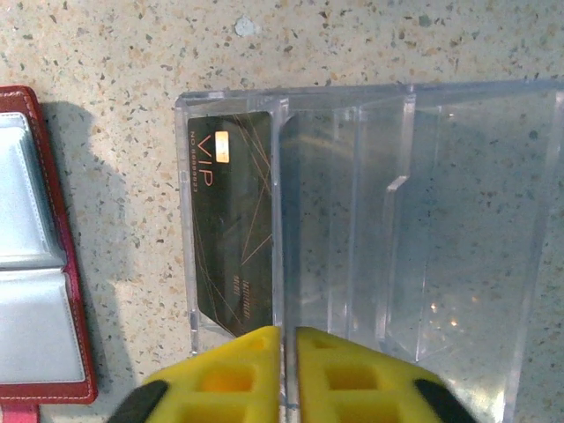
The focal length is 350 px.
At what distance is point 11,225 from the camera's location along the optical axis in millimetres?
153

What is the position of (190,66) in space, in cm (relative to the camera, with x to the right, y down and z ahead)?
(-3.9, -6.3, 14.5)

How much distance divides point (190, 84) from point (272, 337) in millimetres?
113

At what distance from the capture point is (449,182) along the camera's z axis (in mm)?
145

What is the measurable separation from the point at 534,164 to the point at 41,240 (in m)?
0.216

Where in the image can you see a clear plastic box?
(458, 220)

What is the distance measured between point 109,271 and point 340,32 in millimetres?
152

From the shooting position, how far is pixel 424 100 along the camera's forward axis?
0.139 metres

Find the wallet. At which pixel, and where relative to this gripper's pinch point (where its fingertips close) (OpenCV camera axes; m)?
(35, 264), offset (-0.118, -0.011, 0.068)

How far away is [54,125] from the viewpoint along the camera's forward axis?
0.155 m

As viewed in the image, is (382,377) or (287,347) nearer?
(382,377)

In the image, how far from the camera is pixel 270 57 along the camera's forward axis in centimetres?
14.1

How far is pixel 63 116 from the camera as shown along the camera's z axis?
0.154 meters

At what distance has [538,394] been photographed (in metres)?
0.164

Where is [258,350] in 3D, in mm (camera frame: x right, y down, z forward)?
(-5, 30, 75)

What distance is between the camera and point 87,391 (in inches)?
6.95

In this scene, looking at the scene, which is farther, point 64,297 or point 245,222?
point 64,297

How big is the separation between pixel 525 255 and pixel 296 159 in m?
0.109

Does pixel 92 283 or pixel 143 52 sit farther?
pixel 92 283
